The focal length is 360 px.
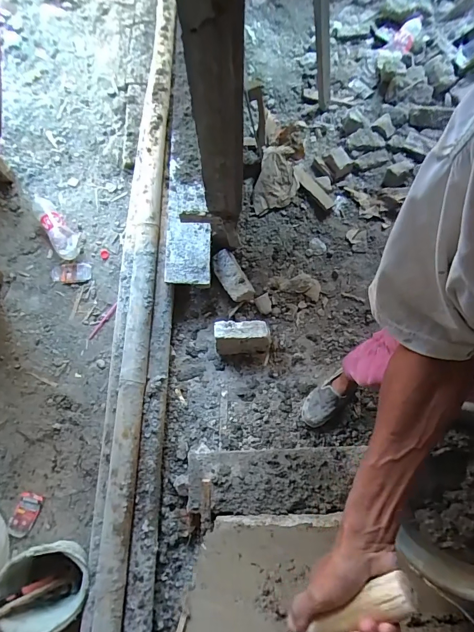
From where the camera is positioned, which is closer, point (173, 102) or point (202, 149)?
point (202, 149)

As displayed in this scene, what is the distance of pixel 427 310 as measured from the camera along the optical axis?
0.344m

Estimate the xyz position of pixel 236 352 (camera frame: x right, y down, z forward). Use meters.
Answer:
(-0.001, 0.136, 1.340)

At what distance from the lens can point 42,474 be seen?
4.189 ft

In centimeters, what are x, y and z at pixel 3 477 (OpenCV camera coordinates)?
(-81.7, 56.4, 126.3)

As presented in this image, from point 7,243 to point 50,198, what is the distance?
27.1 cm

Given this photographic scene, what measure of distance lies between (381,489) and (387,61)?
2.173m

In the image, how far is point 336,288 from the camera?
147.5 cm

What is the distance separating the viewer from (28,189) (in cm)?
159.5

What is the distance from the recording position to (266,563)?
2.290 ft

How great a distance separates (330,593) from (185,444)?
979 millimetres

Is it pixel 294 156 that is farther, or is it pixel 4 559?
pixel 294 156

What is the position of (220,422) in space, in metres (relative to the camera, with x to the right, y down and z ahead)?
(-0.059, 0.380, 1.289)

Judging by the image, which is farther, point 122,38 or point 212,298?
point 122,38

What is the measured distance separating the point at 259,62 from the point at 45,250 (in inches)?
57.38

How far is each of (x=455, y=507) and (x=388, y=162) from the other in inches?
61.36

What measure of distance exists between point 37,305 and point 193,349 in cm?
65.6

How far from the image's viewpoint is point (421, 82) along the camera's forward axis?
70.85 inches

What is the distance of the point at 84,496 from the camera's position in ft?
4.130

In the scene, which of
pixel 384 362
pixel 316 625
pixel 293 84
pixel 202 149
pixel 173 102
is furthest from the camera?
pixel 293 84

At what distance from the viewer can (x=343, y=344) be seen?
1396 mm

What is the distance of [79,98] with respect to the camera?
70.74 inches

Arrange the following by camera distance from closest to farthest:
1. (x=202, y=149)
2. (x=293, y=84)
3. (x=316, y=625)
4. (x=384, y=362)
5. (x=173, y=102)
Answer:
(x=316, y=625) → (x=384, y=362) → (x=202, y=149) → (x=173, y=102) → (x=293, y=84)
